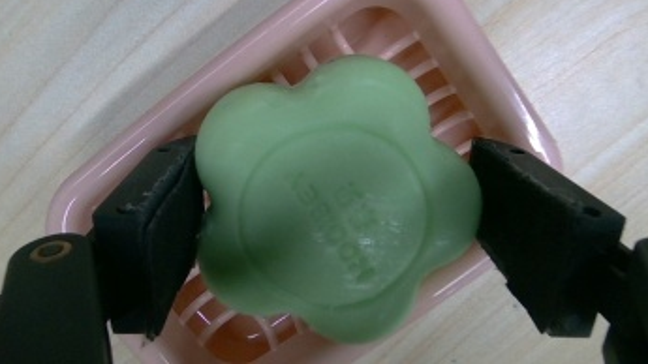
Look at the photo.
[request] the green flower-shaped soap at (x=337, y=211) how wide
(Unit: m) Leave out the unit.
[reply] 0.050
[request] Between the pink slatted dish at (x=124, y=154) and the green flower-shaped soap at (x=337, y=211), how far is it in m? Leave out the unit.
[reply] 0.061
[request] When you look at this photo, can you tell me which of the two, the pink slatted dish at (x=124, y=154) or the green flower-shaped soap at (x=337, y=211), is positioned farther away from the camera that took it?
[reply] pink slatted dish
